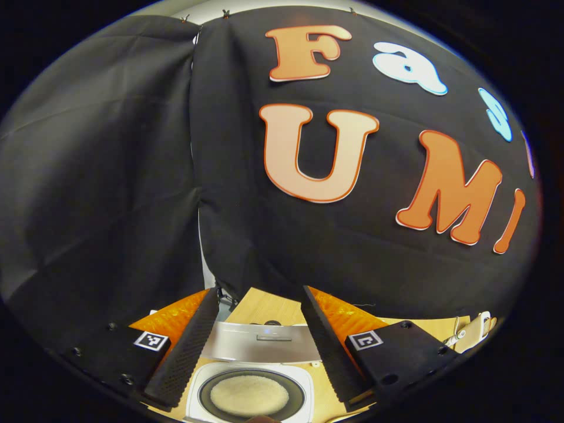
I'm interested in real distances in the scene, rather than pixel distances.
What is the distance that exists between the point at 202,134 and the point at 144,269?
0.647 meters

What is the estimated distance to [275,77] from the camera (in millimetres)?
467

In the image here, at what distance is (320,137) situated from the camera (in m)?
0.496

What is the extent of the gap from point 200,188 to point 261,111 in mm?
457

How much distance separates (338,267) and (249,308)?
0.342m

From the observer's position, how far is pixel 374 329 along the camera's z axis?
0.070m

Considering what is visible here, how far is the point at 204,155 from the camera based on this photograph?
2.266ft

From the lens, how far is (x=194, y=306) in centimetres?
10.4

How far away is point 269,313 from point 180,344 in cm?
57.0

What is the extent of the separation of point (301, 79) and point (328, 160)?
0.307 m

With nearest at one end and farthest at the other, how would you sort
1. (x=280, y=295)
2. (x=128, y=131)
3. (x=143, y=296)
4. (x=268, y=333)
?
(x=268, y=333), (x=128, y=131), (x=143, y=296), (x=280, y=295)

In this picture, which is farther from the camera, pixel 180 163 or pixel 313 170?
pixel 180 163

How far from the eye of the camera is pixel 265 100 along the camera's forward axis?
0.518 m

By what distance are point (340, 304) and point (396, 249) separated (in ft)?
1.644

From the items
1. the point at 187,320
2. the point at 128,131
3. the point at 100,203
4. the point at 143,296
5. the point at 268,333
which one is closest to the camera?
the point at 187,320

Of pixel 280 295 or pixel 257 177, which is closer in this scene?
pixel 257 177

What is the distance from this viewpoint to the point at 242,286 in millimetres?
1012

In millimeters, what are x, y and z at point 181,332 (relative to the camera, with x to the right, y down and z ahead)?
(-51, 74, 70)

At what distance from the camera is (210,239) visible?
2.895ft

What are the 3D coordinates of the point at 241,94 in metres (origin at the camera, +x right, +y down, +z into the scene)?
(-0.130, -0.489, 0.549)

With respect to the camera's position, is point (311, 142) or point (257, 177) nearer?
point (311, 142)

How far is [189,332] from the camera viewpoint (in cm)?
7.1

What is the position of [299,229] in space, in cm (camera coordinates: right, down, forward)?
(6.0, 6.9, 63.4)
